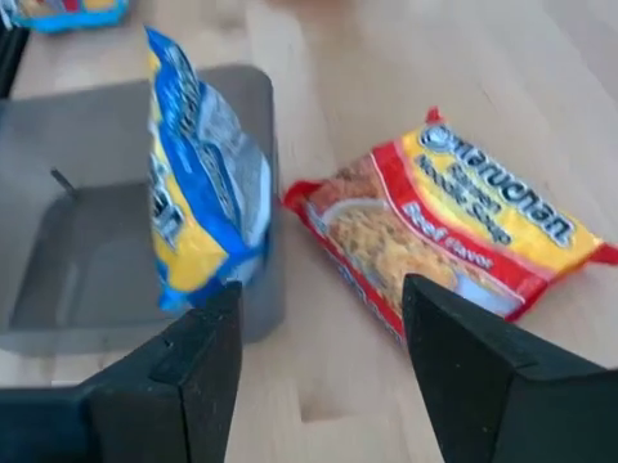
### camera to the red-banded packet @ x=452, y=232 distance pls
8.7 in

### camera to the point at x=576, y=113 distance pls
11.3 in

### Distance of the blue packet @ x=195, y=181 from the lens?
6.1 in

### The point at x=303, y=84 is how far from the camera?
13.1 in

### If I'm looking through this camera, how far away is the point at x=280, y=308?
9.2 in

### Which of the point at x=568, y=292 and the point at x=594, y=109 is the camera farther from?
the point at x=594, y=109

